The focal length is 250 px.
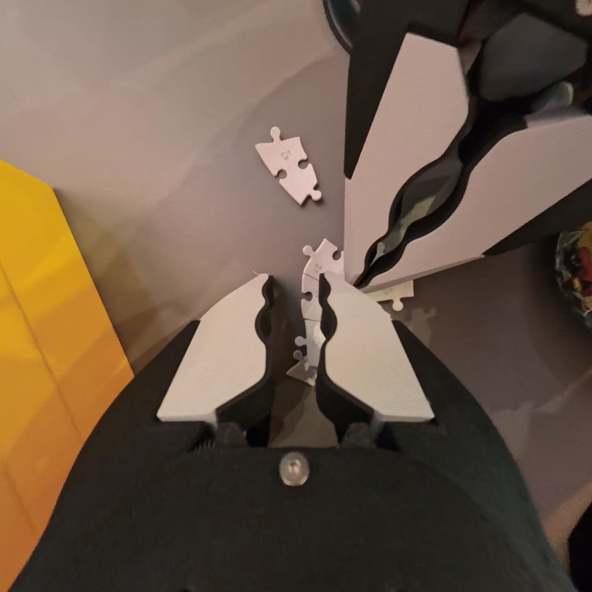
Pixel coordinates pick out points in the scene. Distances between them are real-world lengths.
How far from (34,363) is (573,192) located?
181mm

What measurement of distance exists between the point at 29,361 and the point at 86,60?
0.159 metres

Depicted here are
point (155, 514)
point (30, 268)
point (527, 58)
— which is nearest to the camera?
point (155, 514)

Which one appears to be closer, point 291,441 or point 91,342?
point 91,342

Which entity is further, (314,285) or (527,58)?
(314,285)

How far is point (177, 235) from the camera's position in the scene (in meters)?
0.143

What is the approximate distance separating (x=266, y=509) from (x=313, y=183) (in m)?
0.143

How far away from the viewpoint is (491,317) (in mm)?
156

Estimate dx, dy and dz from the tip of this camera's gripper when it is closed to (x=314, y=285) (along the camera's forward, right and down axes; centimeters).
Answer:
(0.4, 1.1, 0.4)

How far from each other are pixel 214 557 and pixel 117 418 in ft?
0.132

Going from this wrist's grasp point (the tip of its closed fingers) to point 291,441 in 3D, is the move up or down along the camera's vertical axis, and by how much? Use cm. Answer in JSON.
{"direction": "down", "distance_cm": 10.0}

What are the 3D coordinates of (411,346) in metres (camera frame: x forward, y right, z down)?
(0.082, 0.038, 0.017)

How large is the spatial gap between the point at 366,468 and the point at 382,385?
0.024m

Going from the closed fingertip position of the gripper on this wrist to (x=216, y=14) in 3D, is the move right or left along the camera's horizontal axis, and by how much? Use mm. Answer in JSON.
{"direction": "left", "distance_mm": 44}

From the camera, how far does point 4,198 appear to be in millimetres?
103

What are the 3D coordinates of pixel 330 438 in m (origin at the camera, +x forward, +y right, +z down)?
(0.155, 0.022, 0.089)

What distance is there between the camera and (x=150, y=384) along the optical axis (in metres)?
0.070

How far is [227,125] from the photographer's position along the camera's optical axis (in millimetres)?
141

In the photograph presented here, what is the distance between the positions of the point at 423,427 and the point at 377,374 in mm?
17

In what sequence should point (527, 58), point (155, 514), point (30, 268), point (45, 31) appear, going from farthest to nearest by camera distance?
point (45, 31)
point (30, 268)
point (527, 58)
point (155, 514)

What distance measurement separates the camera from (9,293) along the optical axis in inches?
3.53

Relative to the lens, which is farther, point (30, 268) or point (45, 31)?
point (45, 31)

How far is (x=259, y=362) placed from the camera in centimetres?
7.6

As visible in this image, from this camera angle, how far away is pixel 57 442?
0.087 meters

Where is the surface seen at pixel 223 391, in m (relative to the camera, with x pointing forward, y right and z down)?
(0.068, -0.020, 0.026)

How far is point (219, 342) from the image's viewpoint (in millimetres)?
83

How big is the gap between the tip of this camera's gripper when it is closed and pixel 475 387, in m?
0.134
